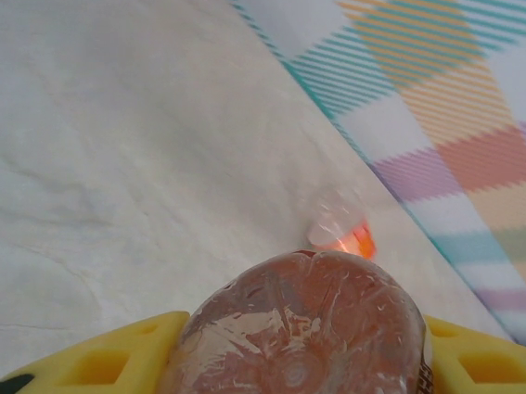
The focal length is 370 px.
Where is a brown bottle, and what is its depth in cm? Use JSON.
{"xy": [314, 335], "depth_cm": 7.2}
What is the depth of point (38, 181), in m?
0.221
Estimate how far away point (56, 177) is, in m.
0.228
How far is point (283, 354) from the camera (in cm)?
7.0
